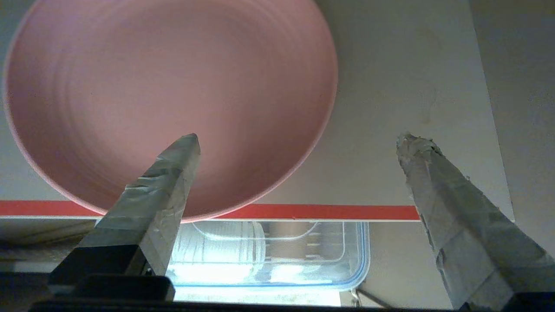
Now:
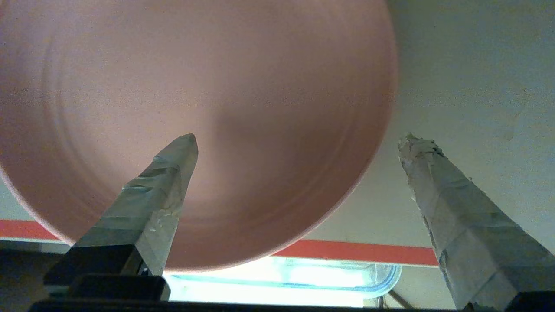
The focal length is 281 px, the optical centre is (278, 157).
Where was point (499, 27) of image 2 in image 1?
[414, 41]
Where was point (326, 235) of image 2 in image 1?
[294, 200]
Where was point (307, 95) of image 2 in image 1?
[273, 92]
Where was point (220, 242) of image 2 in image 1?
[208, 201]
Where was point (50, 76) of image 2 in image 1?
[61, 81]
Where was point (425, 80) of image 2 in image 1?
[364, 80]
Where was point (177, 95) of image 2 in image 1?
[168, 95]
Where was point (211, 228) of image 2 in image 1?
[200, 195]
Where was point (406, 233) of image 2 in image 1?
[358, 195]
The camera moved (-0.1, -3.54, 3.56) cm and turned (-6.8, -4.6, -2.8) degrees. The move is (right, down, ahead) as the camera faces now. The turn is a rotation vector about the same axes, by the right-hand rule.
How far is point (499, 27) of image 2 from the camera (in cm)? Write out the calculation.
Same point in image 1: (414, 41)
Lens distortion: small
Corrected for the turn = (414, 41) rotated by (6.8, 4.6, 2.8) degrees = (459, 1)
Disparity in x = 459 − 499 = -40 px
Pixels from centre = 459 − 278 = 181 px
Depth = (focal length × move right − pixels from centre × move ahead) / disparity = (281 × (-0.1) − 181 × 3.56) / (-40) = (-28.1 − 644.36) / (-40) = -672.46 / (-40) = 16.8 cm
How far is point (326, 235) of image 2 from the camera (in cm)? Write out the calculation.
Same point in image 1: (294, 200)
Lens distortion: small
Corrected for the turn = (294, 200) rotated by (6.8, 4.6, 2.8) degrees = (315, 168)
Disparity in y = 168 − 235 = -67 px
Pixels from centre = 168 − 157 = 11 px
Depth = (focal length × move down − pixels from centre × move ahead) / disparity = (281 × (-3.54) − 11 × 3.56) / (-67) = (-994.74 − 39.16) / (-67) = -1033.9 / (-67) = 15.4 cm
